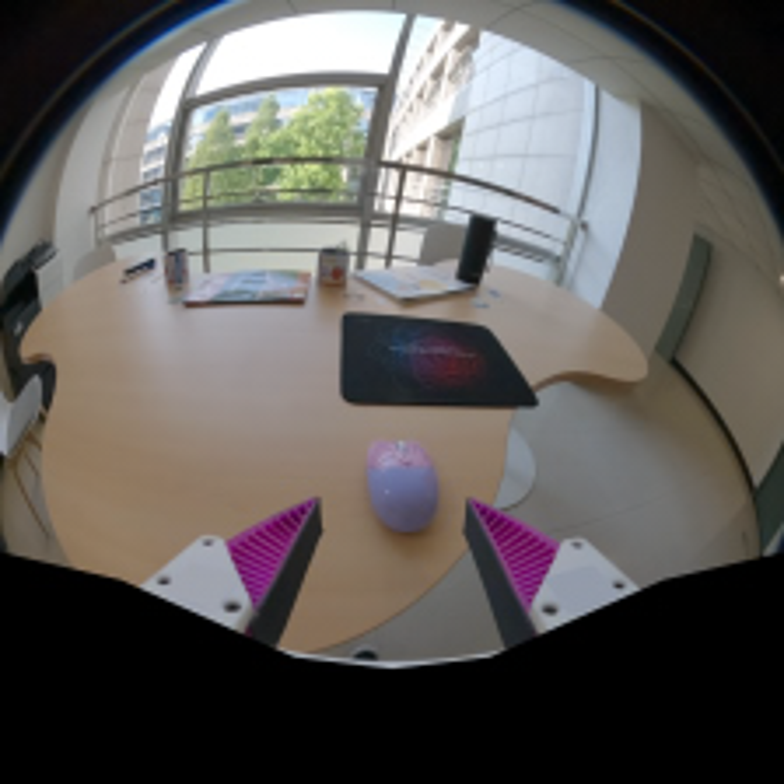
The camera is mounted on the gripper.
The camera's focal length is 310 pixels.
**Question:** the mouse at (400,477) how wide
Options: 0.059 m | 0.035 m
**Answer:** 0.059 m

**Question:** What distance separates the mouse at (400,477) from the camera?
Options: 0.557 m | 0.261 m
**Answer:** 0.261 m

